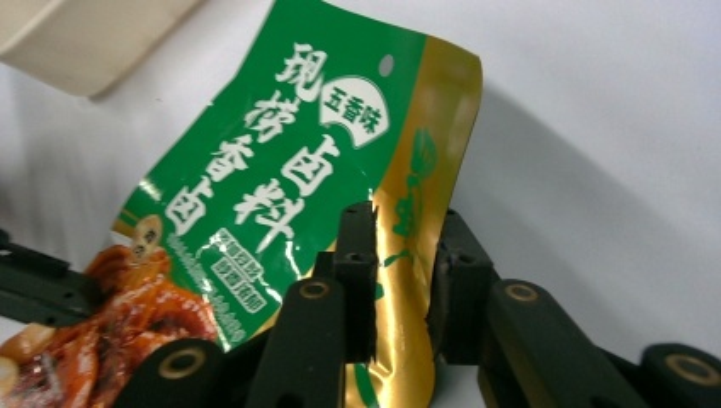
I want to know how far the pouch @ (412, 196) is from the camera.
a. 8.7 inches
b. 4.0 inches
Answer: b.
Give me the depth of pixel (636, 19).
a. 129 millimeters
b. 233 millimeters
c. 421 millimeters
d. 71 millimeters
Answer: a.
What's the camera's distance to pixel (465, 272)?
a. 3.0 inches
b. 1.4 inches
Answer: a.
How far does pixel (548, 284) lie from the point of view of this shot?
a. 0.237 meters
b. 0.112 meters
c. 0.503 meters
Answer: b.
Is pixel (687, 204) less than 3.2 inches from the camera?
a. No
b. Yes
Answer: a.
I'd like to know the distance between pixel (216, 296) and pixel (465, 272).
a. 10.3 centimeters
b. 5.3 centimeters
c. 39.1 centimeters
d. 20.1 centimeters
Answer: a.
